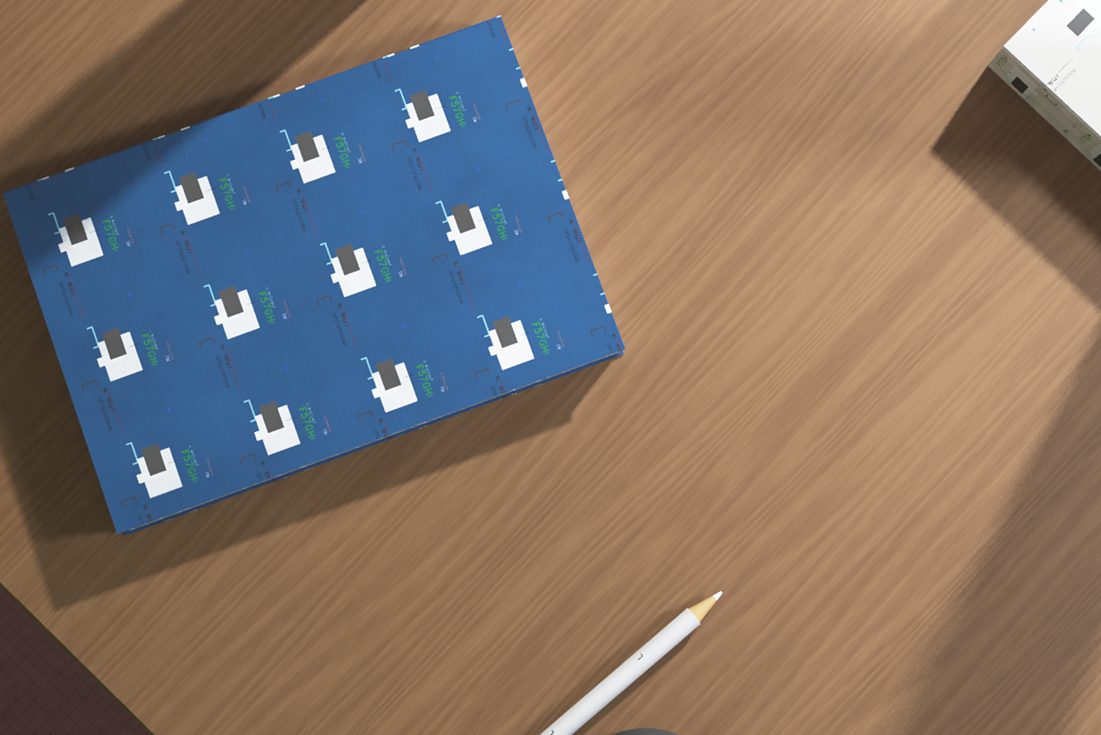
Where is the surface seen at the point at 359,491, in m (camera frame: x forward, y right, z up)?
(0.822, -0.087, -0.056)

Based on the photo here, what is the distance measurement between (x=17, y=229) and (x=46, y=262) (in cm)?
2.0

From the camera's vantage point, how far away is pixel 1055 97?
2.671 feet

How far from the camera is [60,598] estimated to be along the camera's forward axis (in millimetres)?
817

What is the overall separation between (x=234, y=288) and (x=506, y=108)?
14.8cm

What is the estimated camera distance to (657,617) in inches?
32.09

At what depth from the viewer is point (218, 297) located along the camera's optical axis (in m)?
0.81

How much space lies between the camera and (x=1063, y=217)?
836 mm

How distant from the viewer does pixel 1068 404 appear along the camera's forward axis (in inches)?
32.52

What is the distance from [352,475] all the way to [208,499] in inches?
2.59

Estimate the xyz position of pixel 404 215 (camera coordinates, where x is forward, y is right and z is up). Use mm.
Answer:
(818, -66, 69)

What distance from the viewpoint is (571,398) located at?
2.713ft

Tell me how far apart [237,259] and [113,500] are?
121 millimetres

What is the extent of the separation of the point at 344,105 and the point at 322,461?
16.3 centimetres

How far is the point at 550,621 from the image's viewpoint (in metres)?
0.81

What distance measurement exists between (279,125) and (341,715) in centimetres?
26.9

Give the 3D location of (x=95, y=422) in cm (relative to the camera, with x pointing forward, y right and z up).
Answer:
(80.7, -20.4, -2.4)

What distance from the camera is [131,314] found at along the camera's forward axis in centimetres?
81.3
